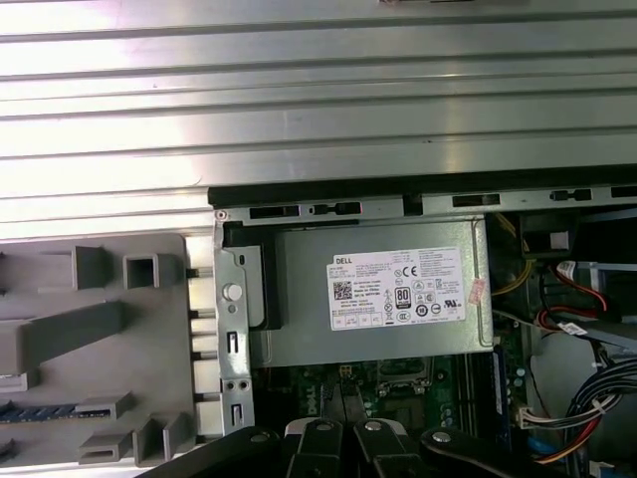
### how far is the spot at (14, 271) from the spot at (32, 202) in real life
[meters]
0.068 m

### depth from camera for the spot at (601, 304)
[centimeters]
29.9 cm

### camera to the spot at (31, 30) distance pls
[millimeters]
383 mm

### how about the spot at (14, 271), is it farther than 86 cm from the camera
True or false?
False

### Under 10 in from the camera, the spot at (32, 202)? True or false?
False

